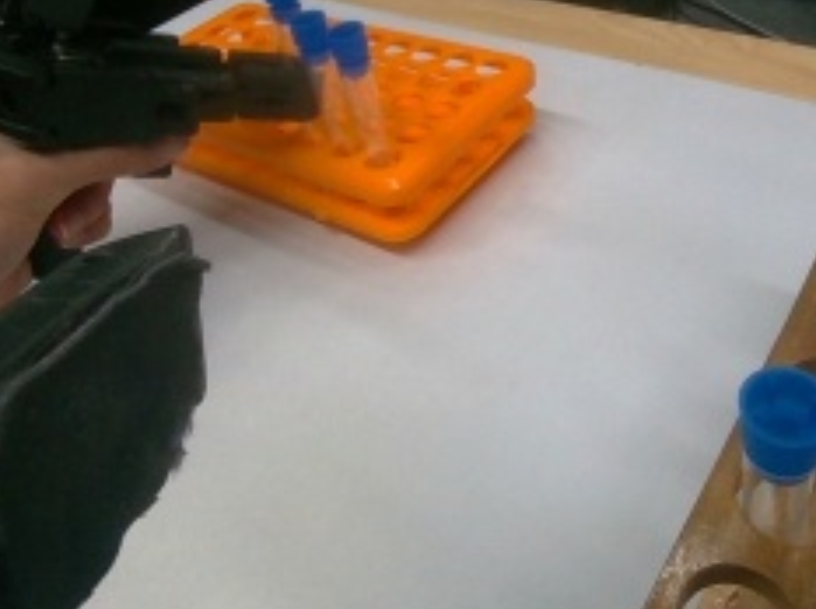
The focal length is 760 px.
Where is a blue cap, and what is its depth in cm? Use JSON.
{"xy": [786, 397], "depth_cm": 14.1}
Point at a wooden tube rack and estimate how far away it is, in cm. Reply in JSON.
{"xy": [737, 582], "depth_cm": 15.6}
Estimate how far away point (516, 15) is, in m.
0.603
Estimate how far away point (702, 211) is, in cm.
36.8
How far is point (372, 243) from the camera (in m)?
0.382
